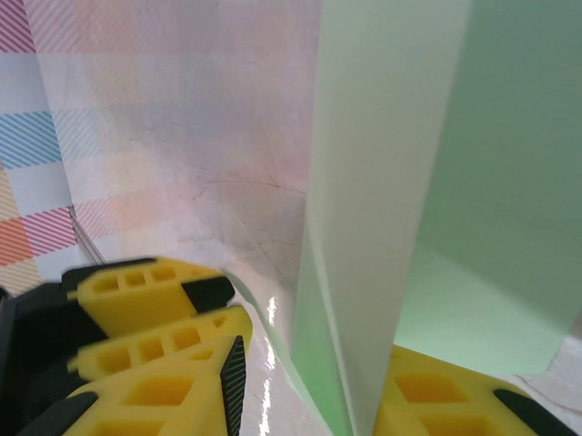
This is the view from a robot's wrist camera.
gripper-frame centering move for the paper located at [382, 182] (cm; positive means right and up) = 2.9, 3.3
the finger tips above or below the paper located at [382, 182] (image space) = below
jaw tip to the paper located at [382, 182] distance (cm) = 5.9
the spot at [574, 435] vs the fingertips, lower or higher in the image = lower
